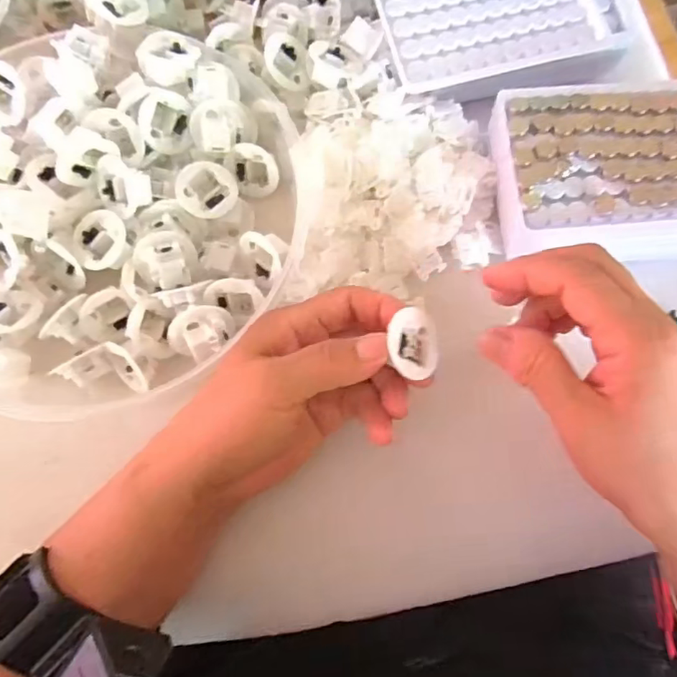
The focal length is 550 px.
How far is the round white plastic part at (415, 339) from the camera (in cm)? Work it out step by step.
Endpoints: (406, 305), (418, 383)
Real span ≈ 3.6 cm
Span in the image = √((418 - 406)² + (383 - 305)²) = 79 px
Depth = focal length · real span / span in the image = 550 · 3.6 / 79 = 25.1 cm
